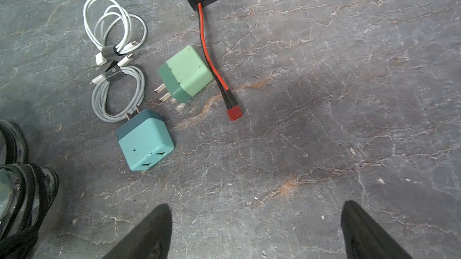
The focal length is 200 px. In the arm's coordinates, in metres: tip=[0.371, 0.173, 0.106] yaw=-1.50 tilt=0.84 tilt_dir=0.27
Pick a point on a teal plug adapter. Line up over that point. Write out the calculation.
Teal plug adapter: pixel (145, 144)
Going straight down, the gripper lands at: (277, 204)
Gap right in the image ~ -0.124 m
Gap up in the image ~ 0.049 m
Image right, in the arm's axes = (cos(yaw), sin(yaw)) = (cos(-1.50), sin(-1.50)) = (0.071, -0.997)
Image up, in the arm's axes = (-sin(yaw), cos(yaw)) = (0.997, 0.071)
Move = gap right * image right + gap up * image up = -0.124 * (0.071, -0.997) + 0.049 * (0.997, 0.071) = (0.040, 0.127) m
New position = tip + move = (0.371, 0.173) + (0.040, 0.127) = (0.411, 0.300) m
Distance to move = sqrt(0.040**2 + 0.127**2) = 0.133 m
Lined up before the move (within 0.02 m)? 0.133 >= 0.02, so no
